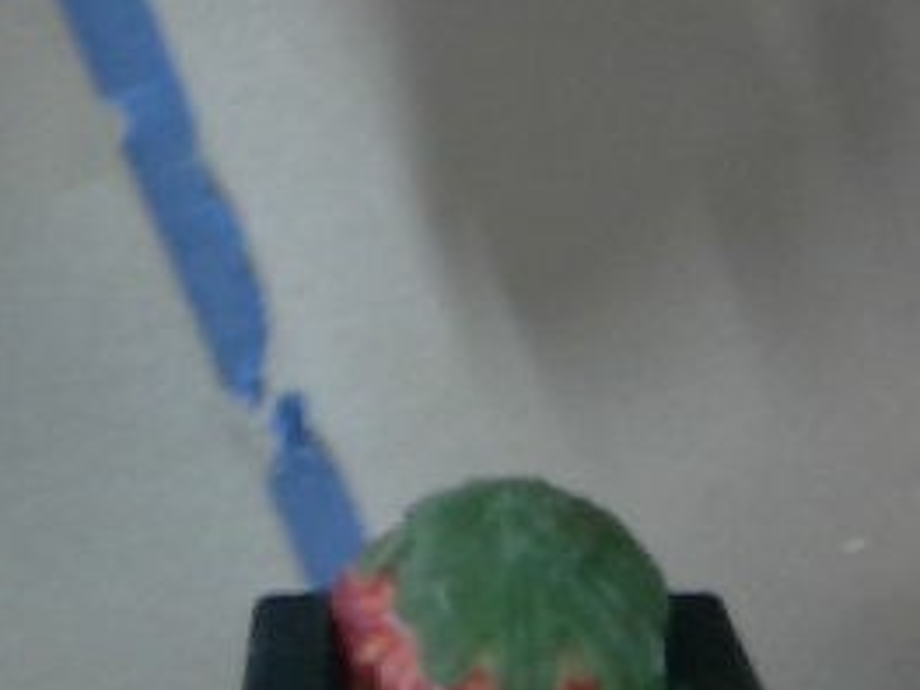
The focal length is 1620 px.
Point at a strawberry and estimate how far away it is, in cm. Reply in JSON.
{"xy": [505, 614], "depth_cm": 13.1}
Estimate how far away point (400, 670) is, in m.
0.132
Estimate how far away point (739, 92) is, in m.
0.181
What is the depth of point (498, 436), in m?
0.196
